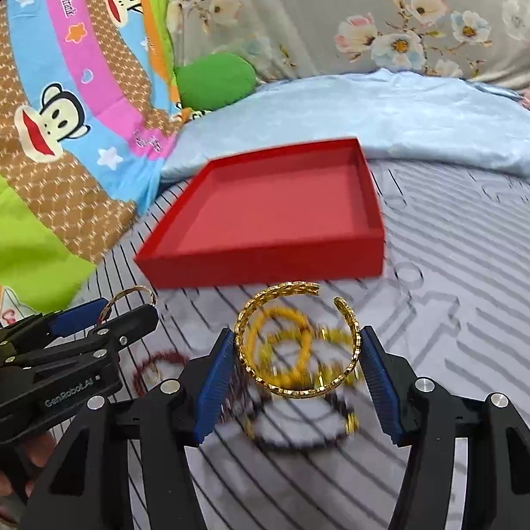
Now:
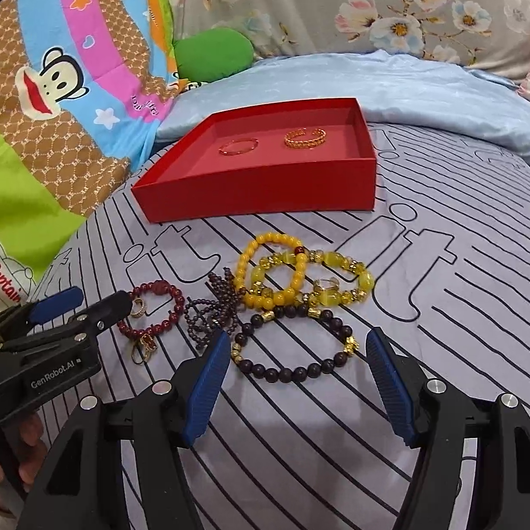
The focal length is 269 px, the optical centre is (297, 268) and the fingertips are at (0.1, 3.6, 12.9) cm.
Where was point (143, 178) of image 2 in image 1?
[146, 240]
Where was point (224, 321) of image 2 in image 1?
[235, 397]
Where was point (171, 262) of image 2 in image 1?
[182, 330]
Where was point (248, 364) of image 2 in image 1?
[259, 437]
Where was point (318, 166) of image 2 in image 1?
[327, 245]
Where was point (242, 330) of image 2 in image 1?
[253, 406]
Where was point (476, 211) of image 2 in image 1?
[483, 264]
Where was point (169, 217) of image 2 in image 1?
[175, 285]
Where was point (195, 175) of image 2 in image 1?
[195, 251]
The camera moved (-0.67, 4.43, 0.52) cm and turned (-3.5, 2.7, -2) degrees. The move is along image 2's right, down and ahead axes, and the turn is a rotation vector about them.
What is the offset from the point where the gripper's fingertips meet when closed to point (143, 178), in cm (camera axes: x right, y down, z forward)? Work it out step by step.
Match in image 1: (146, 240)
Lens distortion: too large to triangulate
Depth by eye ≈ 24.6 cm
Right of the camera ≈ -16.9 cm
Down from the camera ≈ -9.9 cm
From the fingertips = (right, down, depth) - fingertips = (-16.9, -9.9, 24.6) - (0.1, 3.6, 12.9) = (-17.0, -13.5, 11.7) cm
Between the fingers? no
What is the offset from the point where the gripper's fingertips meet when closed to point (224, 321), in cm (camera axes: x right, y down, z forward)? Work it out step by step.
Match in image 1: (235, 397)
Lens distortion: too large to triangulate
Depth by eye ≈ 16.4 cm
Right of the camera ≈ -4.7 cm
Down from the camera ≈ 3.4 cm
From the fingertips = (right, down, depth) - fingertips = (-4.7, 3.4, 16.4) - (0.1, 3.6, 12.9) = (-4.8, -0.2, 3.5) cm
Between the fingers? no
